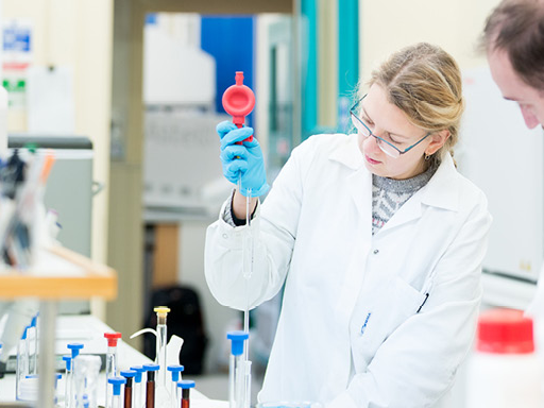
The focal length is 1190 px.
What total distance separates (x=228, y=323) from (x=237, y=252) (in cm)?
478

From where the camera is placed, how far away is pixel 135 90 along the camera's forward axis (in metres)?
5.91

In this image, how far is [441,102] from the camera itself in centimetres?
211

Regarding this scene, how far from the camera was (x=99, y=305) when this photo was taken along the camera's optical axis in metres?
5.09

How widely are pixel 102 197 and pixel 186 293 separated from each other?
1.82 meters

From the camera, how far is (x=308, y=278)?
2281 mm

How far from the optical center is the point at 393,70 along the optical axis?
6.97 feet

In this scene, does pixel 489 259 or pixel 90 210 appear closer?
pixel 90 210

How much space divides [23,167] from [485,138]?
3.28m

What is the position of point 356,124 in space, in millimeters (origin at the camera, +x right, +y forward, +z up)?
(157, 2200, 147)

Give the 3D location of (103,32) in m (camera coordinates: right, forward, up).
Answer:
(-0.69, 4.94, 0.71)

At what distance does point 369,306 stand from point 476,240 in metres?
0.23

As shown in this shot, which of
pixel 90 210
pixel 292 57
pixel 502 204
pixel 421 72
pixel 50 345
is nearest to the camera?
pixel 50 345

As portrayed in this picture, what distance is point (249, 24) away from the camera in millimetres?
7428

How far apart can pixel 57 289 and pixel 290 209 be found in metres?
1.20

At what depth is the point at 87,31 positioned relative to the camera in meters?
4.93

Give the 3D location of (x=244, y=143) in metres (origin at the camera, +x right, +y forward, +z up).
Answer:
(-0.05, 2.07, 0.10)

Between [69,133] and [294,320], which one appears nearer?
[294,320]

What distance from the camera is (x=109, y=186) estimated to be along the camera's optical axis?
5701mm

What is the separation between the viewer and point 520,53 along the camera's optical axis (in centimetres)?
157

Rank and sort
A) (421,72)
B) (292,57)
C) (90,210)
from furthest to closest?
(292,57) → (90,210) → (421,72)

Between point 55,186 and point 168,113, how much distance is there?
3.67 m

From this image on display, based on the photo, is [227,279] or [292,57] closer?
[227,279]
